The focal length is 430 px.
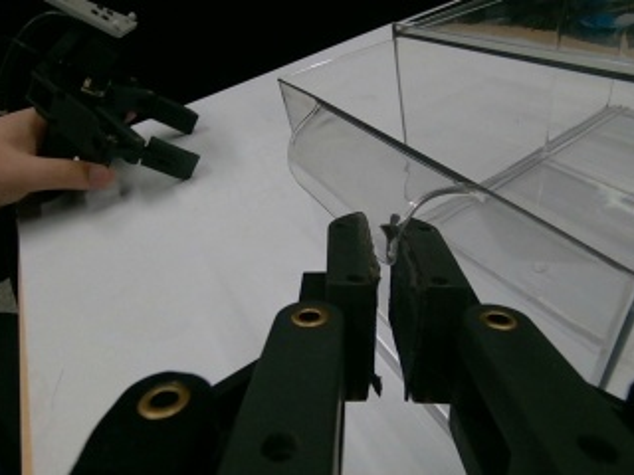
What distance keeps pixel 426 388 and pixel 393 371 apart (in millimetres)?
109

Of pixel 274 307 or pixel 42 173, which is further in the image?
pixel 42 173

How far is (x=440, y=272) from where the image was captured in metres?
0.080

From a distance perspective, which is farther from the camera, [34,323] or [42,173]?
[42,173]

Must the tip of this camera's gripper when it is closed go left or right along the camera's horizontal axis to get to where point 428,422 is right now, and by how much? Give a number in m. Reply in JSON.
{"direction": "right", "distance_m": 0.028}

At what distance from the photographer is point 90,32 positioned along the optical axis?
324 millimetres

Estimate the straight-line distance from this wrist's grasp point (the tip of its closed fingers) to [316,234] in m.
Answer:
0.162

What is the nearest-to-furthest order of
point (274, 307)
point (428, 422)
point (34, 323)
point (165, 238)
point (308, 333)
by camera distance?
point (308, 333) → point (428, 422) → point (274, 307) → point (34, 323) → point (165, 238)

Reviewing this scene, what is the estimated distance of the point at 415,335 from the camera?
79mm

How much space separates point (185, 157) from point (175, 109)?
0.342 ft

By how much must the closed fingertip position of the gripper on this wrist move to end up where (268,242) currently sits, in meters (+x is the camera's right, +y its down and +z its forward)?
(-0.046, -0.003, 0.166)

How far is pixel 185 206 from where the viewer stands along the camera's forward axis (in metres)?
0.336

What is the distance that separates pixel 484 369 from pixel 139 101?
0.417m

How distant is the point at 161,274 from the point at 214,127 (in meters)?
0.214

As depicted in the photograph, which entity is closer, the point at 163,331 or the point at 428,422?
the point at 428,422

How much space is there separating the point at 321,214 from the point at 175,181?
0.504ft

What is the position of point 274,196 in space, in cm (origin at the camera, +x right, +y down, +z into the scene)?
(-3.0, -3.0, 31.8)

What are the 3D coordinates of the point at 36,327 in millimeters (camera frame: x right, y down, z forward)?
(-166, 54, 266)

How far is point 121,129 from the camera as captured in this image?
1.086 feet

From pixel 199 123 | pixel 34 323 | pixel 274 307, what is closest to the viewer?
pixel 274 307

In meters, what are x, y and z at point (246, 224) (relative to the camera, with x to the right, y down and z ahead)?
(-0.047, -0.009, 0.299)

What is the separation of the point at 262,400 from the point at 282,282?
19.2 cm

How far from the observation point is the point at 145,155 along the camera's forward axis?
0.339m

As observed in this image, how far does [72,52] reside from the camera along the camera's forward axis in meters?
0.324

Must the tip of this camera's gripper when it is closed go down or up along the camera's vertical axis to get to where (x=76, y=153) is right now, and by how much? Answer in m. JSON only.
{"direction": "up", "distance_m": 0.074}

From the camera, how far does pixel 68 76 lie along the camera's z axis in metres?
0.337

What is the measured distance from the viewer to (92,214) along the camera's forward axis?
1.172ft
